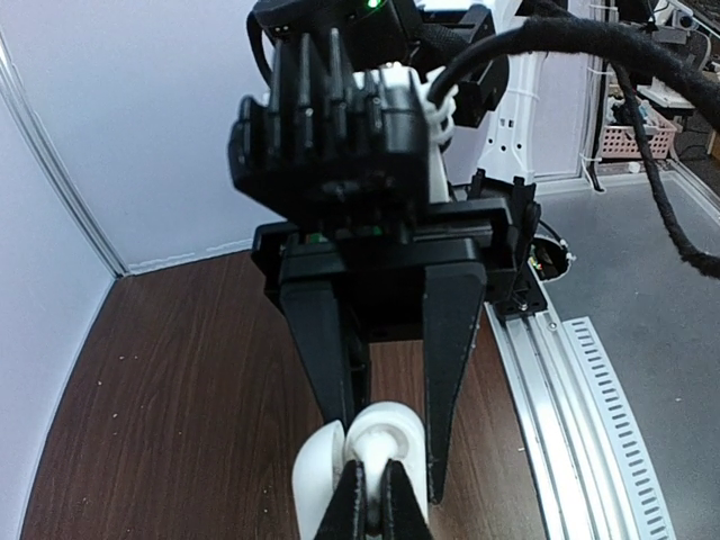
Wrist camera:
Operator: Nearer to camera: the surface at column 530, row 455, or the surface at column 539, row 336? Format: JSON
Robot: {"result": "surface at column 530, row 455"}
Operator: Compared to the surface at column 383, row 408, how much farther from the lens is the surface at column 213, row 61, in mm? Format: JSON
Robot: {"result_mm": 373}
Operator: How far back from the lens is the surface at column 213, row 309, in mm? Format: JSON
Robot: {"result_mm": 568}
